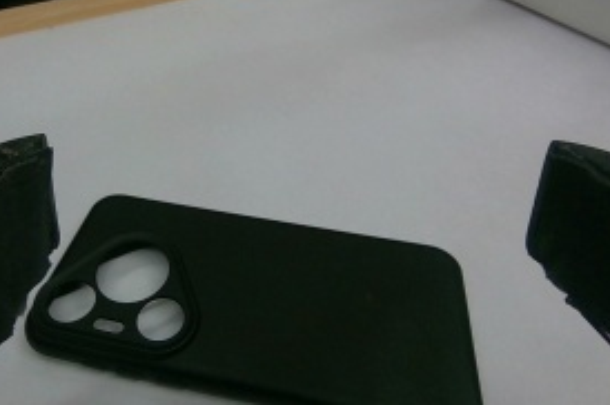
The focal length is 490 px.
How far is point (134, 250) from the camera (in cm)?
20.7
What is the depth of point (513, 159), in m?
0.268
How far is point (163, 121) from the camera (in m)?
0.288
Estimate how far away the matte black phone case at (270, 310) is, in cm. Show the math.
Real span ≈ 16.1 cm
Opposite edges: (55, 275), (472, 344)
Span in pixels = √((472 - 55)² + (344 - 275)²) = 423 px
Depth = focal length · real span / span in pixels = 490 · 16.1 / 423 = 18.7 cm
